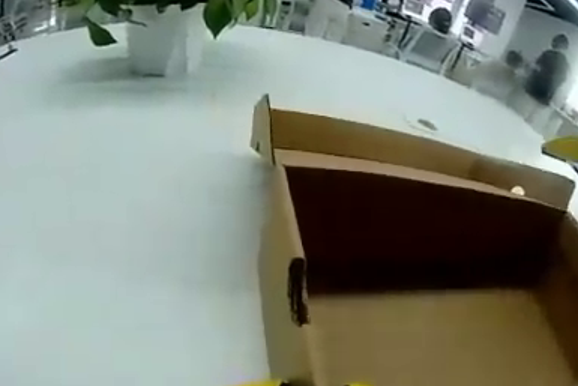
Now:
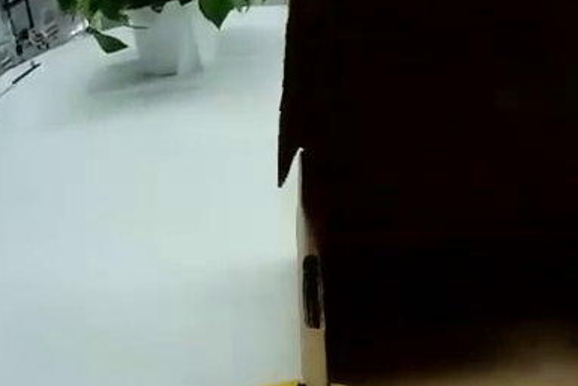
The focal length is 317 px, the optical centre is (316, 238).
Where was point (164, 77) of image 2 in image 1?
[150, 77]
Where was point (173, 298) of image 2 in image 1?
[175, 267]
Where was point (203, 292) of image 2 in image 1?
[204, 263]
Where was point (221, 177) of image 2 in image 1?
[214, 170]
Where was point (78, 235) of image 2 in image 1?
[71, 207]
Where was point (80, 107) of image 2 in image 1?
[65, 94]
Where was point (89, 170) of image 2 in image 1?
[79, 151]
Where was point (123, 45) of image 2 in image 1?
[113, 41]
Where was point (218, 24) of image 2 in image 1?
[215, 34]
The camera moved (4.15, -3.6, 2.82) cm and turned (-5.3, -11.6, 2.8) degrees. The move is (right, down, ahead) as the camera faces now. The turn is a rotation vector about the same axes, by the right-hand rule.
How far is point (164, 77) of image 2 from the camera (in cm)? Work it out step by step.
Same point in image 1: (150, 77)
Lens distortion: too large to triangulate
Depth ~ 41.3 cm
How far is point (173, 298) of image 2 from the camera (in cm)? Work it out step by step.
Same point in image 1: (175, 267)
Lens distortion: too large to triangulate
Depth ~ 19.5 cm
